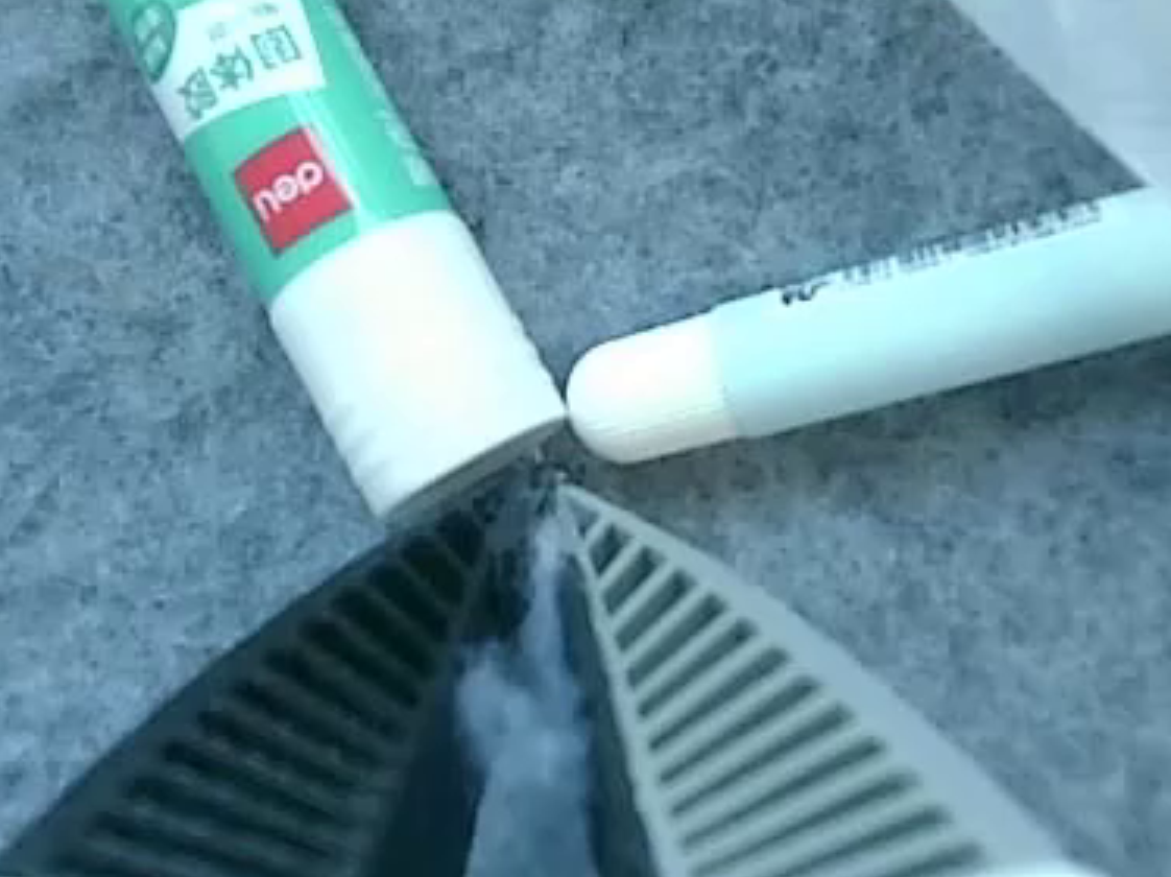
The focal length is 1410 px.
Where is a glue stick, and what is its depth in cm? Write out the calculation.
Location: (402, 333)
Endpoints: (183, 145), (358, 47)
Apparent size = √((358 − 183)² + (145 − 47)²) = 201 px
Real size ≈ 1.8 cm
Distance = focal length × real size / apparent size = 1410 × 1.8 / 201 = 12.6 cm
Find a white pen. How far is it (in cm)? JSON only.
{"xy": [1091, 277], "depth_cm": 11.1}
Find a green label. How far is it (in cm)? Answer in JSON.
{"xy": [295, 142], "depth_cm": 12.3}
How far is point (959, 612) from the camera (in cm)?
12.2
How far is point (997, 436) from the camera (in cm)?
12.2
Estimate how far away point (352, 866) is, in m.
0.085
